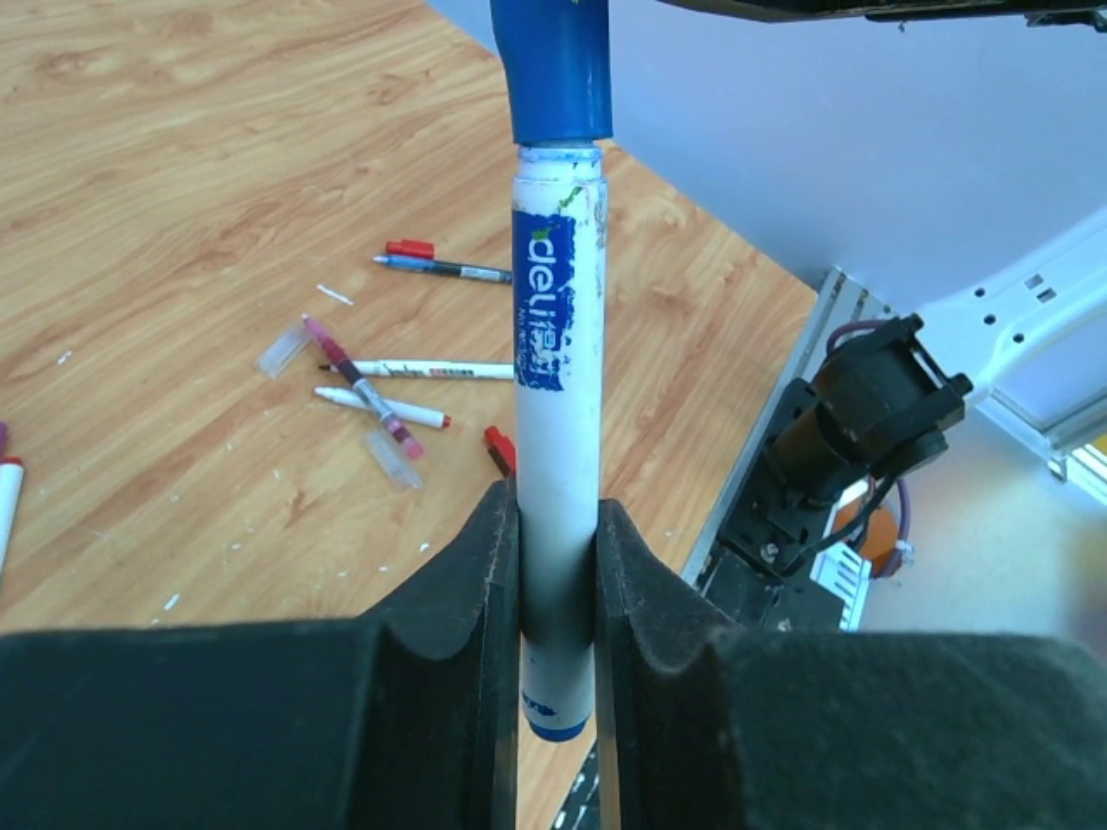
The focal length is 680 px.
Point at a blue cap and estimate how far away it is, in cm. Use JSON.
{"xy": [550, 42], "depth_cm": 8.8}
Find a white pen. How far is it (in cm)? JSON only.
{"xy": [409, 414], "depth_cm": 41.6}
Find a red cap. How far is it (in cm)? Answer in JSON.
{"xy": [421, 249], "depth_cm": 49.1}
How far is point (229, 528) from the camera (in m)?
0.346
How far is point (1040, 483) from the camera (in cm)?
66.4
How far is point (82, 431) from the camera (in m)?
0.342
